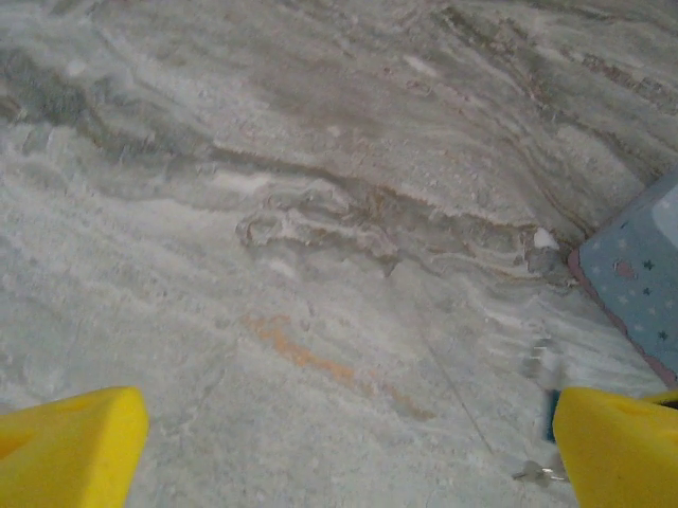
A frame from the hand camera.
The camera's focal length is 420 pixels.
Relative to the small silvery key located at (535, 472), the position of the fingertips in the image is higher.
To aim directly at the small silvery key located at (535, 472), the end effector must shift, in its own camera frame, down.
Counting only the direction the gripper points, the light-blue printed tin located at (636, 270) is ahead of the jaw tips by 16.9 cm.
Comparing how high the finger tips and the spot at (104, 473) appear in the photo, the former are higher.
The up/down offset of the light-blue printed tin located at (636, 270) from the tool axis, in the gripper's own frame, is 5.2 cm down.
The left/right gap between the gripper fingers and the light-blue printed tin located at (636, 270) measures 18.6 cm right.
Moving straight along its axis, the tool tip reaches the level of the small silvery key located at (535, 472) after 9.7 cm.
